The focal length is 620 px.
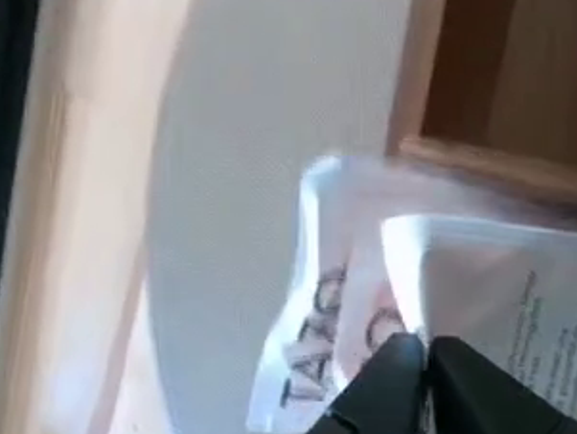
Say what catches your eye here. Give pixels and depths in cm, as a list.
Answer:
- white-orange sachet (564,342): 10.6 cm

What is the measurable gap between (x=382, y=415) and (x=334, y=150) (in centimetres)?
13.5

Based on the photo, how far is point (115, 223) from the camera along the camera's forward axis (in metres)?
0.27

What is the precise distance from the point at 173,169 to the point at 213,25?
0.06m

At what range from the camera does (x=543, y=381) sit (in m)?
0.11

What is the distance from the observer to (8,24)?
0.29m

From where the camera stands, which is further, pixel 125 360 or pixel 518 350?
pixel 125 360

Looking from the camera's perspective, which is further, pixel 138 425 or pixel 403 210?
pixel 138 425

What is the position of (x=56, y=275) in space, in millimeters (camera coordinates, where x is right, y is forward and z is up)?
(-104, 298, -27)

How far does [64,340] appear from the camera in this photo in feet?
0.98

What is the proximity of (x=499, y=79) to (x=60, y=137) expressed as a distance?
203mm

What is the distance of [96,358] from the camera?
0.28 m

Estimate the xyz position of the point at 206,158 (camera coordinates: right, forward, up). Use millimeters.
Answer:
(-29, 235, 21)

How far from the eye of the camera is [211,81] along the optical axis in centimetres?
23.1

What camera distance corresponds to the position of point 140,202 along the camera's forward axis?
25.9 cm

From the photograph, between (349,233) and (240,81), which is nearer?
(349,233)

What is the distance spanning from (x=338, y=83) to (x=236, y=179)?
5.3 centimetres

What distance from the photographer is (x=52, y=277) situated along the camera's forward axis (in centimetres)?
30.0
